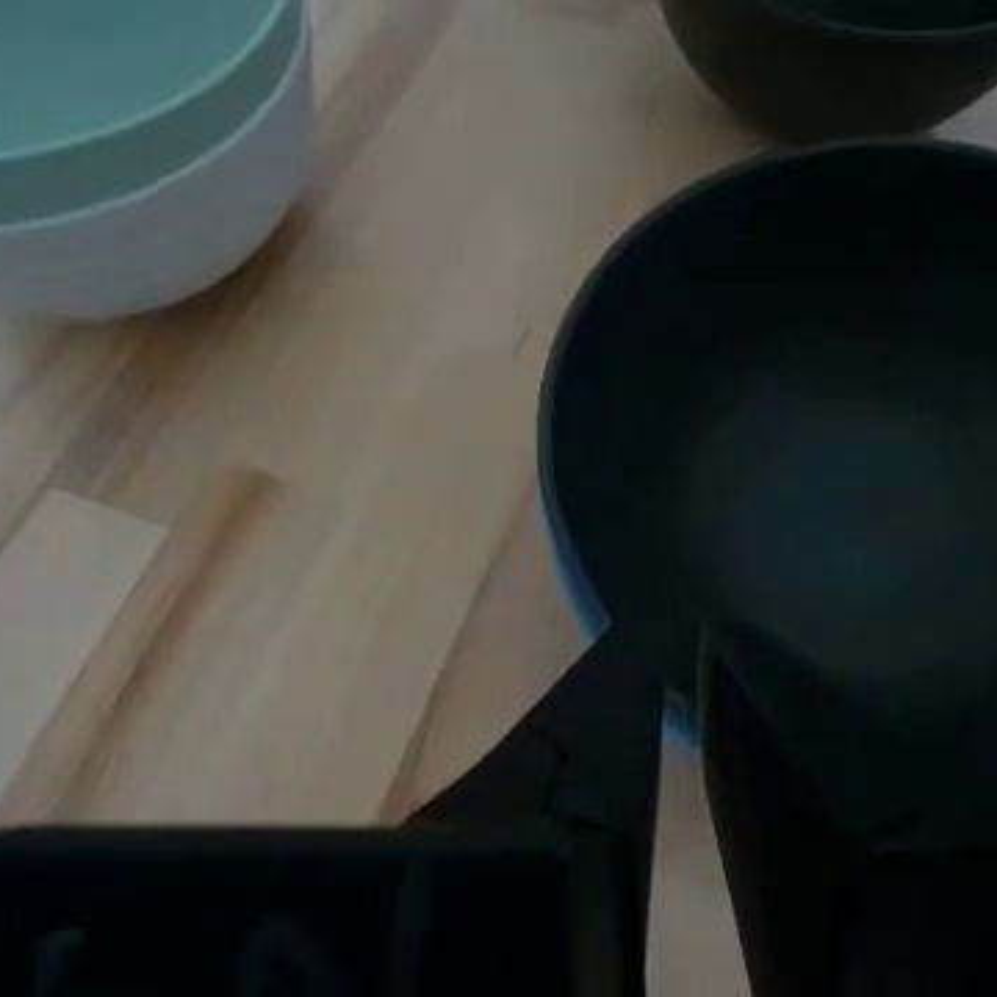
Input: Is the top black bowl at (826, 67) positioned less than 0.14 m from the arm's fingertips?
[1] Yes
[2] No
Output: 2
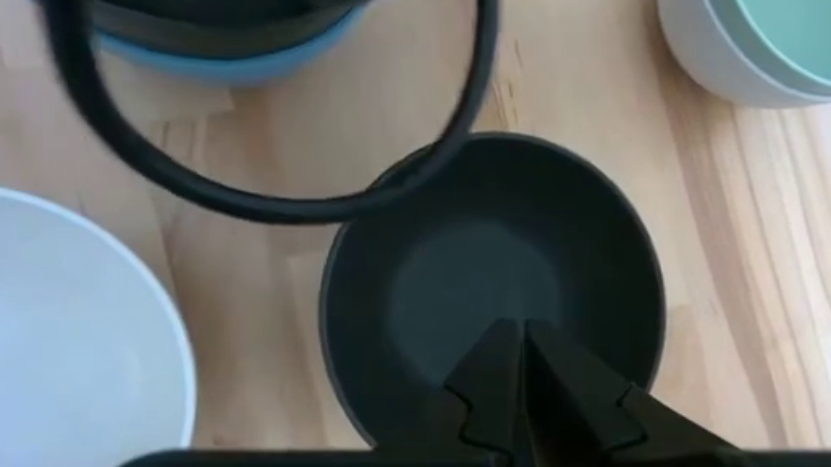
Input: Is the black bowl at (516, 243) positioned less than 0.07 m from the arm's fingertips?
[1] Yes
[2] No
Output: 2
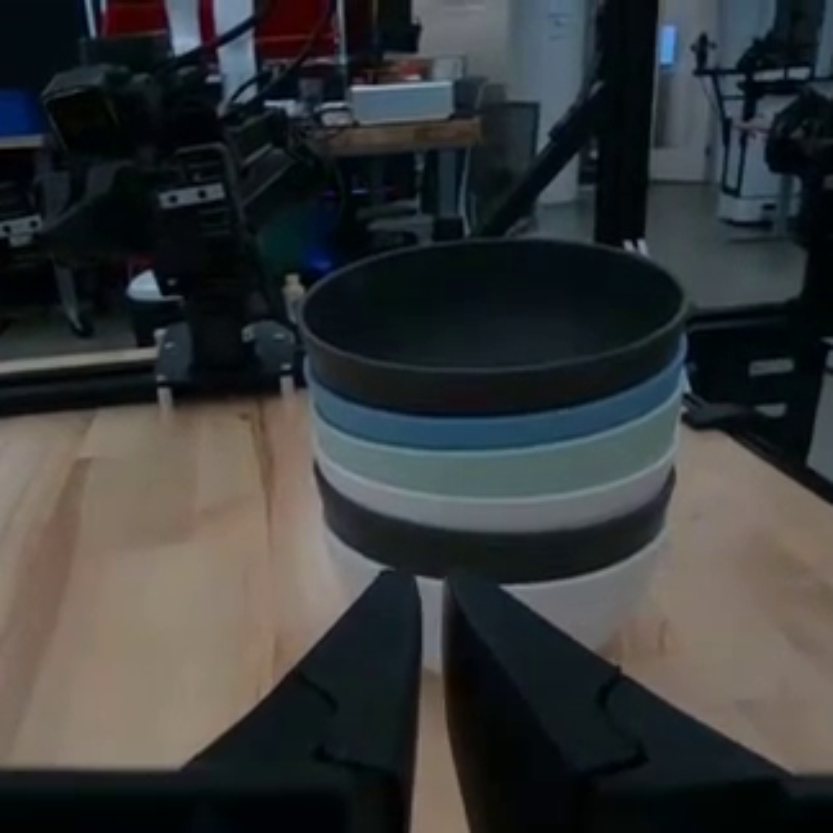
Input: Is the top black bowl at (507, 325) positioned less than 0.2 m from the arm's fingertips?
[1] Yes
[2] No
Output: 2
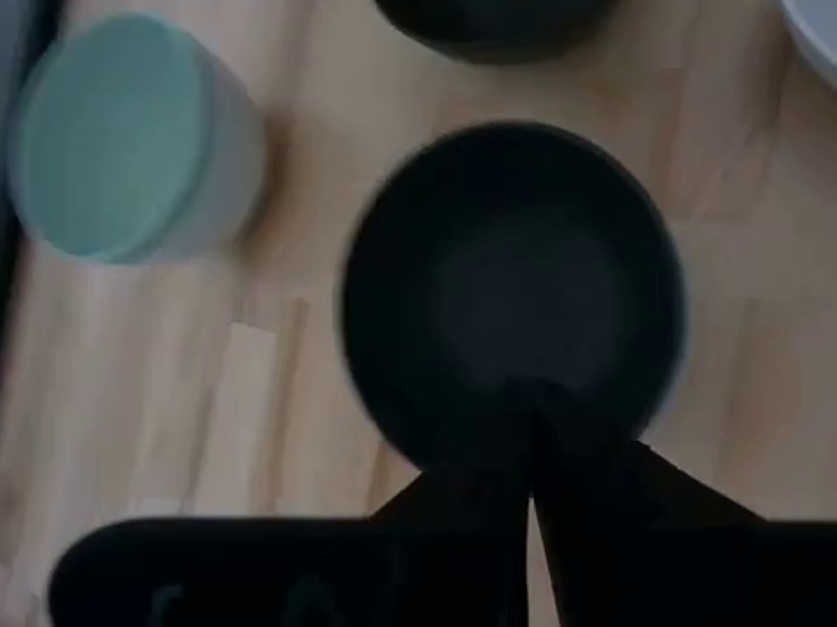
Input: Is the mint green round bowl at (137, 162) positioned less than 0.63 m from the arm's fingertips?
[1] Yes
[2] No
Output: 1
